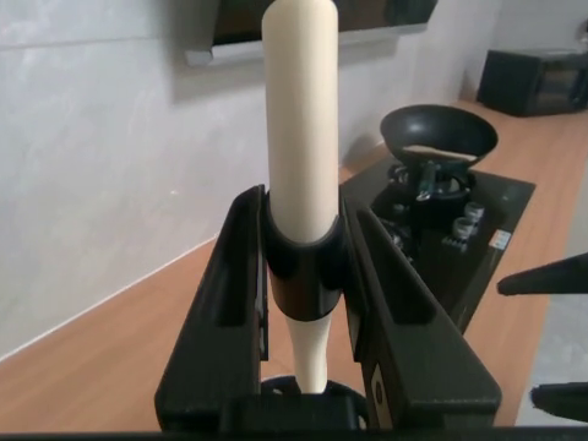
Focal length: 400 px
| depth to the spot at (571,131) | 1.47 meters |
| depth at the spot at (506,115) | 1.63 meters |
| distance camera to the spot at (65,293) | 0.61 meters |
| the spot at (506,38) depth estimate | 1.92 meters |
